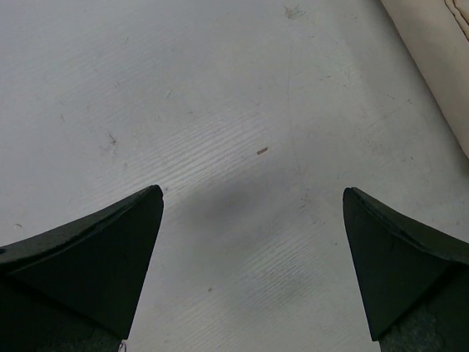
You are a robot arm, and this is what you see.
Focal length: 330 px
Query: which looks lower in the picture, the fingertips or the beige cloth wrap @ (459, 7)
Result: In the picture, the fingertips appear lower than the beige cloth wrap @ (459, 7).
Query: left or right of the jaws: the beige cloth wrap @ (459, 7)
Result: I'm going with right.
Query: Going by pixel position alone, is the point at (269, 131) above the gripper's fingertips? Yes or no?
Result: Yes.
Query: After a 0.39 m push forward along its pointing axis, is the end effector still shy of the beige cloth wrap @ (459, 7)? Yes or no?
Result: no
